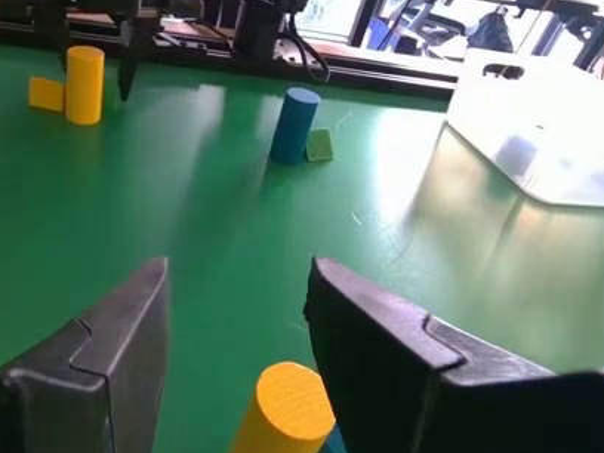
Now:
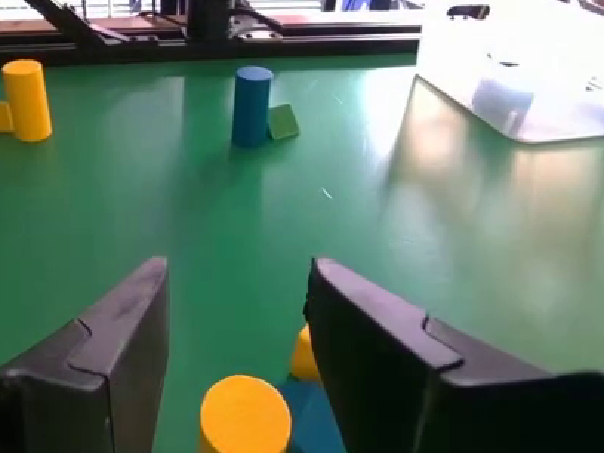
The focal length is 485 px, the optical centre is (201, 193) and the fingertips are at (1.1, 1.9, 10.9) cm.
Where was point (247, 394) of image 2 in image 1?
[295, 378]
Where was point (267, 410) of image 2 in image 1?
[313, 393]
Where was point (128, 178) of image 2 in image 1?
[162, 175]
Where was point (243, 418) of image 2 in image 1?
[293, 397]
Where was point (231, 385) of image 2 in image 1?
[282, 369]
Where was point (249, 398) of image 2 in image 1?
[297, 381]
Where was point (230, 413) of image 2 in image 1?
[282, 392]
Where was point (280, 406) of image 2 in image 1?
[322, 392]
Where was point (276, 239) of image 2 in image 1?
[304, 253]
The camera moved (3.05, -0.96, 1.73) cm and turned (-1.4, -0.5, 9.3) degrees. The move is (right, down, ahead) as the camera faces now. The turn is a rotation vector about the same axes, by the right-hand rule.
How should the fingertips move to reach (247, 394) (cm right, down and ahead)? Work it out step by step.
In image 1: (295, 378)
Lens distortion: small
Corrected for the turn = (295, 378) rotated by (1.4, 0.5, -9.3) degrees = (326, 347)
Shift in x = 326 - 247 = 79 px
Pixels from centre = 326 - 201 = 125 px
Depth = (focal length * move right - pixels from centre * move ahead) / shift = (485 * 3.05 - 125 * 1.73) / 79 = (1479.25 - 216.25) / 79 = 1263 / 79 = 16.0 cm
Right of the camera = (x - centre x) * depth / focal length = (247 - 201) * 16.0 / 485 = 1.5 cm
Down from the camera = (y - centre y) * depth / focal length = (394 - 193) * 16.0 / 485 = 6.6 cm
From the fingertips = (right, down, depth) - fingertips = (1.5, 6.6, 16.0) - (1.1, 1.9, 10.9) = (0.4, 4.7, 5.1) cm
Would closing now pinch that exact spot? no
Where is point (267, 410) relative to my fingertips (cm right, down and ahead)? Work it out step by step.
In image 1: (313, 393)
Lens distortion: small
Corrected for the turn = (313, 393) rotated by (1.4, 0.5, -9.3) degrees = (346, 359)
Shift in x = 346 - 267 = 79 px
Pixels from centre = 346 - 201 = 145 px
Depth = (focal length * move right - pixels from centre * move ahead) / shift = (485 * 3.05 - 145 * 1.73) / 79 = (1479.25 - 250.85) / 79 = 1228.4 / 79 = 15.5 cm
Right of the camera = (x - centre x) * depth / focal length = (267 - 201) * 15.5 / 485 = 2.1 cm
Down from the camera = (y - centre y) * depth / focal length = (410 - 193) * 15.5 / 485 = 6.9 cm
From the fingertips = (right, down, depth) - fingertips = (2.1, 6.9, 15.5) - (1.1, 1.9, 10.9) = (1.0, 5.0, 4.6) cm
Would closing now pinch that exact spot? no
